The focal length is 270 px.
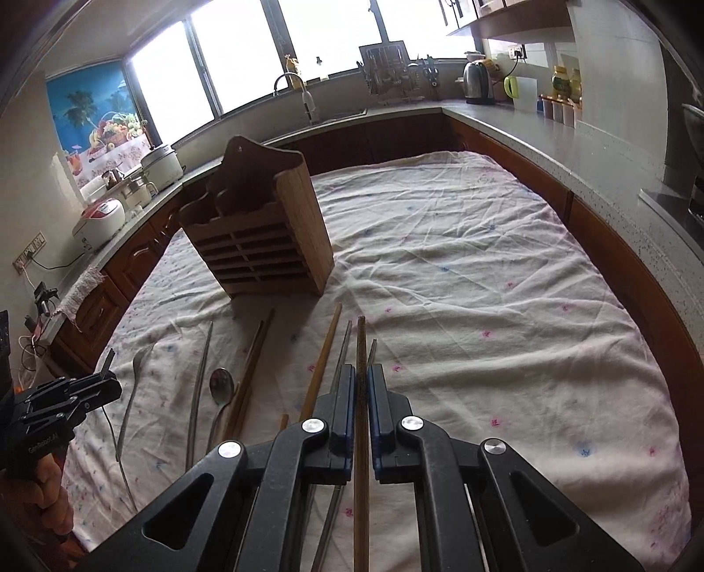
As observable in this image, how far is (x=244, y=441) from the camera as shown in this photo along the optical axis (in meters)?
0.193

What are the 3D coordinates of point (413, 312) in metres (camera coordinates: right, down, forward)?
(0.052, 0.010, 0.249)

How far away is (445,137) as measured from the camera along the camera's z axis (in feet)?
3.346

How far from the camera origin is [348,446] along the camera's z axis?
0.223 feet

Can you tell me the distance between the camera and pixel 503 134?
1.564 feet

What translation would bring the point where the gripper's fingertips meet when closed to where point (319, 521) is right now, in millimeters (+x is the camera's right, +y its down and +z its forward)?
(-27, 112, 9)

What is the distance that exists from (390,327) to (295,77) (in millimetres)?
1774

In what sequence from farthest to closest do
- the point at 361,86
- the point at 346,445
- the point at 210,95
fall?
the point at 210,95, the point at 361,86, the point at 346,445

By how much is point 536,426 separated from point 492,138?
0.711m

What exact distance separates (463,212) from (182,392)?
1.395ft

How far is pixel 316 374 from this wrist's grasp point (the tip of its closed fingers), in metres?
0.105

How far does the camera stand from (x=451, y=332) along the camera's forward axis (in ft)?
0.729

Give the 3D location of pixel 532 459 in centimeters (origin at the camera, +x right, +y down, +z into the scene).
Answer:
(11.7, 10.5, 13.0)

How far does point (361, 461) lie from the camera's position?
0.106 meters

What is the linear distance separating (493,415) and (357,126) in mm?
1231

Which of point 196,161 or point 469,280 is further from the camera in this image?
point 196,161

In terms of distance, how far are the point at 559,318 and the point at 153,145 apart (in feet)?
8.976

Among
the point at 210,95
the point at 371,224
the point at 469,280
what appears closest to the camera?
the point at 469,280

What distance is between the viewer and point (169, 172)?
134.3cm

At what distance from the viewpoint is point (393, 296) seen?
27.0 centimetres

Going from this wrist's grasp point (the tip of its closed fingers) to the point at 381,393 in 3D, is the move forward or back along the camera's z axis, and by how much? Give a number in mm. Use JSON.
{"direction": "back", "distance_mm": 38}

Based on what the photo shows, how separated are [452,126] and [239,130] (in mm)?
1448

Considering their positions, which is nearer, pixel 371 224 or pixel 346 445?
pixel 346 445

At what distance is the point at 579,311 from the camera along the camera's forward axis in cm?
19.2

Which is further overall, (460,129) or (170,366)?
(460,129)

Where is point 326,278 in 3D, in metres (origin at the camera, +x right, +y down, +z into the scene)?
(-0.036, -0.027, 0.314)

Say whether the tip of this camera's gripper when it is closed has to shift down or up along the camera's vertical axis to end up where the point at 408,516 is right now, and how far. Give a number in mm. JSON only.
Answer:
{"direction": "down", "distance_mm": 100}
